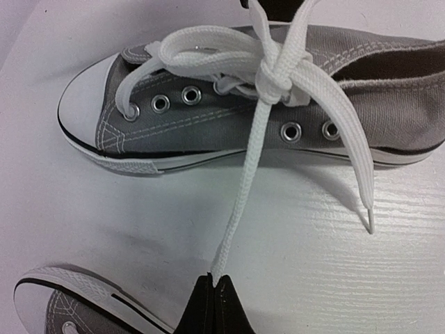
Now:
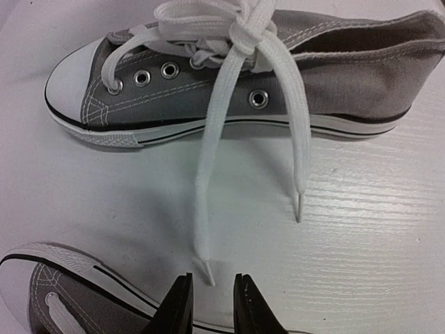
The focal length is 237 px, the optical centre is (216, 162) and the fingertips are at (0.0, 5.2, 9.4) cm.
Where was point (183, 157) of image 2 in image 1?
[207, 185]
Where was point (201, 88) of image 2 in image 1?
[227, 117]
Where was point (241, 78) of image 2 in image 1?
[272, 111]
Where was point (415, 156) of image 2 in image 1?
out of view
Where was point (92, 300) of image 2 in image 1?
[110, 332]
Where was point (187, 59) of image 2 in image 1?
[210, 83]
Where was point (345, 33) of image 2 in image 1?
[387, 57]
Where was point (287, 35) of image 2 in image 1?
[324, 59]
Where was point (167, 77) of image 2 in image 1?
[189, 103]
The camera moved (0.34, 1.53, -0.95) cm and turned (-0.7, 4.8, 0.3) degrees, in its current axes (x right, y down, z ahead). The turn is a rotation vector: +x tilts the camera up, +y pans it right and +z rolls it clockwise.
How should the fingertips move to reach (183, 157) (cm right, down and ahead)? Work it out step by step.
Same point in image 1: (207, 185)
Lens distortion: small
Without the rotation = (207, 185) rotated by (0.7, -4.8, -0.3) degrees = (187, 182)
Disparity in y = 182 - 157 = 25 px
Pixels from centre = 182 - 162 = 20 px
Depth = (focal length × move down - pixels from centre × move ahead) / disparity = (237 × 1.53 - 20 × (-0.95)) / 25 = (362.61 - (-19)) / 25 = 381.61 / 25 = 15.3 cm
Right of the camera = (x - centre x) × depth / focal length = (183 - 216) × 15.3 / 237 = -2.1 cm
Down from the camera = (y - centre y) × depth / focal length = (157 - 162) × 15.3 / 237 = -0.3 cm
From the fingertips = (right, down, depth) - fingertips = (-2.1, -0.3, 15.3) - (0.0, 5.2, 9.4) = (-2.1, -5.5, 5.9) cm
Between the fingers? no
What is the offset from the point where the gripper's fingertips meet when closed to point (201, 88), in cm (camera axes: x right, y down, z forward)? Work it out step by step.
Same point in image 1: (227, 117)
Lens distortion: too large to triangulate
Depth ≈ 11.3 cm
Right of the camera ≈ -0.7 cm
Down from the camera ≈ -3.7 cm
From the fingertips = (right, down, depth) - fingertips = (-0.7, -3.7, 11.3) - (0.0, 5.2, 9.4) = (-0.7, -8.9, 1.9) cm
Between the fingers? no
